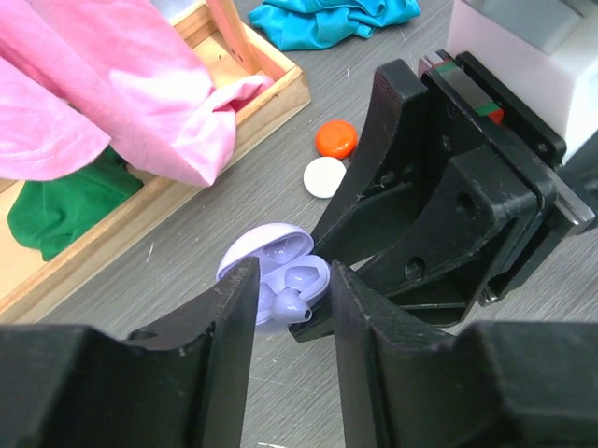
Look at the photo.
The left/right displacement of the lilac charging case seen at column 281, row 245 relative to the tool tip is 6 mm left.
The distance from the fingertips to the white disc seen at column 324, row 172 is 277 mm.
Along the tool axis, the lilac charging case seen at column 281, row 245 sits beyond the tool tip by 16 mm.
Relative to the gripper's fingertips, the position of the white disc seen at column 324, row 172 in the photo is higher.
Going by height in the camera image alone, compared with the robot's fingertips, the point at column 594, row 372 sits lower.
